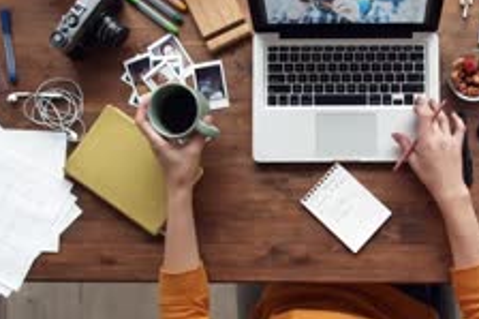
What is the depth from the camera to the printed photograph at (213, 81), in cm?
122.2
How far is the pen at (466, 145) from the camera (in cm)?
119.1
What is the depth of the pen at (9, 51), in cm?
123.3
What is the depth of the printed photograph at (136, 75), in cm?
122.9
